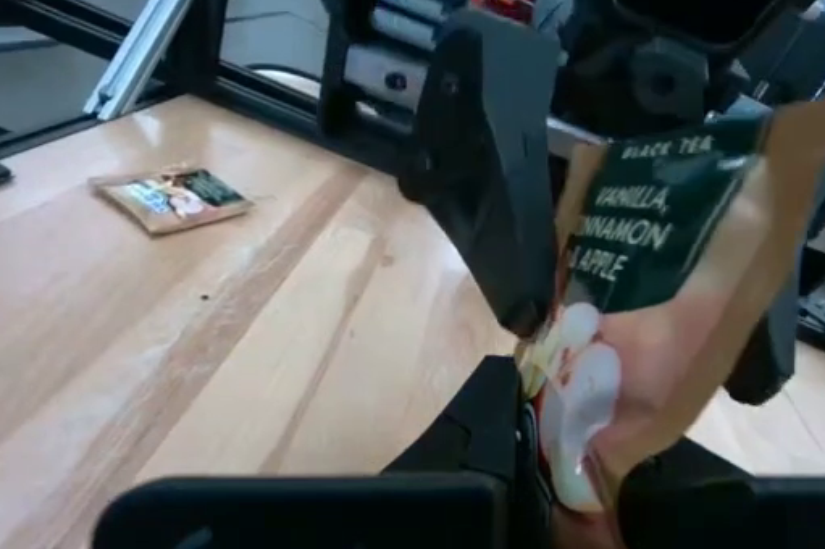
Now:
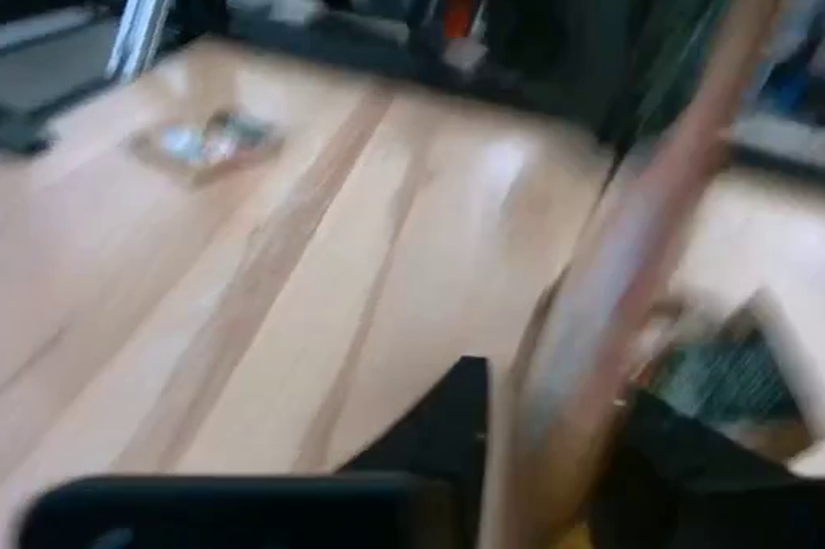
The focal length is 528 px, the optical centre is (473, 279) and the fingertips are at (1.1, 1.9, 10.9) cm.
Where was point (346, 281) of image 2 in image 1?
[294, 355]
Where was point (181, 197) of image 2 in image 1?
[138, 249]
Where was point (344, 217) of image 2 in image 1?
[301, 288]
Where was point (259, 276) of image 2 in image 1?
[207, 340]
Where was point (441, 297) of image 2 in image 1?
[385, 382]
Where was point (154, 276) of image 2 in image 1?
[96, 328]
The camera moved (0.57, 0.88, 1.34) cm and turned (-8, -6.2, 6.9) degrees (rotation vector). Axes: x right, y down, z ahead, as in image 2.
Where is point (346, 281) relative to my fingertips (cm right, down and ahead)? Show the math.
In image 1: (294, 355)
Lens distortion: small
Without the rotation = (294, 355) rotated by (8, 6.2, -6.9) degrees = (363, 296)
Shift in x = 363 - 346 = 17 px
Pixels from centre = 363 - 473 = -110 px
Depth = (focal length · move right - pixels from centre · move ahead) / shift = (528 · 0.57 - (-110) · 1.34) / 17 = (300.96 - (-147.4)) / 17 = 448.36 / 17 = 26.4 cm
Right of the camera = (x - centre x) · depth / focal length = (346 - 473) · 26.4 / 528 = -6.3 cm
Down from the camera = (y - centre y) · depth / focal length = (281 - 279) · 26.4 / 528 = 0.1 cm
Offset = (right, down, depth) - fingertips = (-6.3, 0.1, 26.4) - (1.1, 1.9, 10.9) = (-7.4, -1.8, 15.5) cm
Is that point where the fingertips would close? no
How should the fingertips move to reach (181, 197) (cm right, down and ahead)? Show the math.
In image 1: (138, 249)
Lens distortion: small
Without the rotation = (138, 249) rotated by (8, 6.2, -6.9) degrees = (204, 214)
Shift in x = 204 - 181 = 23 px
Pixels from centre = 204 - 473 = -269 px
Depth = (focal length · move right - pixels from centre · move ahead) / shift = (528 · 0.57 - (-269) · 1.34) / 23 = (300.96 - (-360.46)) / 23 = 661.42 / 23 = 28.8 cm
Right of the camera = (x - centre x) · depth / focal length = (181 - 473) · 28.8 / 528 = -15.9 cm
Down from the camera = (y - centre y) · depth / focal length = (197 - 279) · 28.8 / 528 = -4.5 cm
Offset = (right, down, depth) - fingertips = (-15.9, -4.5, 28.8) - (1.1, 1.9, 10.9) = (-17.0, -6.4, 17.9) cm
Is that point where the fingertips would close? no
